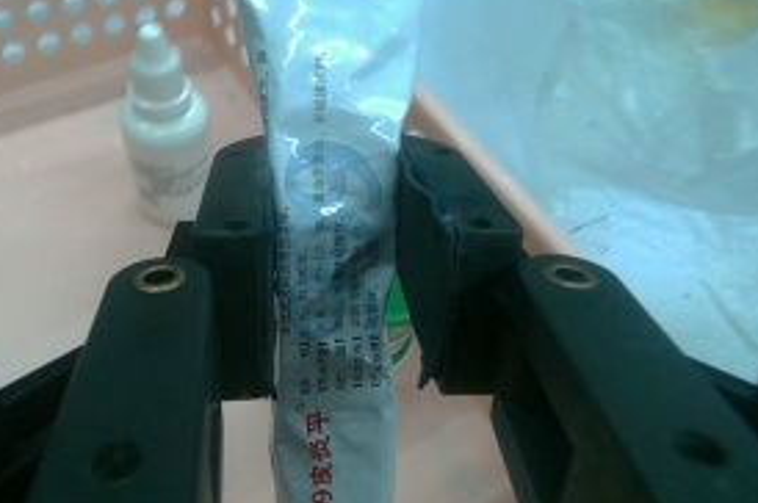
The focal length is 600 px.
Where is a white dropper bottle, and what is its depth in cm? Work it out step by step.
Pixel: (164, 109)
Opposite edges: (123, 122), (208, 122)
Apparent size = 208 − 123 = 85 px
Physical size ≈ 2.8 cm
Depth = focal length × physical size ÷ apparent size = 600 × 2.8 ÷ 85 = 19.8 cm
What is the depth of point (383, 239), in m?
0.099
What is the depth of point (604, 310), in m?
0.070
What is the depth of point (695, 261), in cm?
25.6
